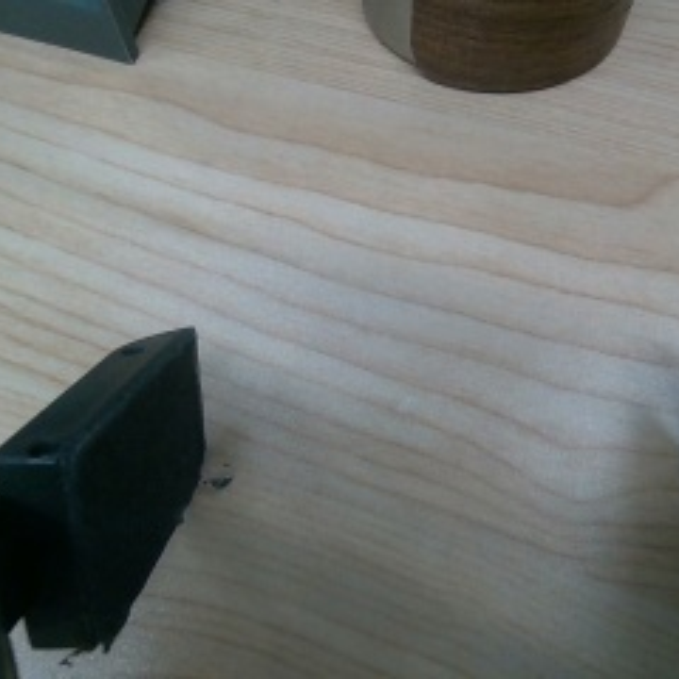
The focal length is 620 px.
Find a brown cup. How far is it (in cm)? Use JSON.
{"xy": [488, 46], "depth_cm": 12.9}
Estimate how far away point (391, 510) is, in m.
0.099
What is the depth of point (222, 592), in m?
0.093
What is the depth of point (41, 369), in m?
0.111
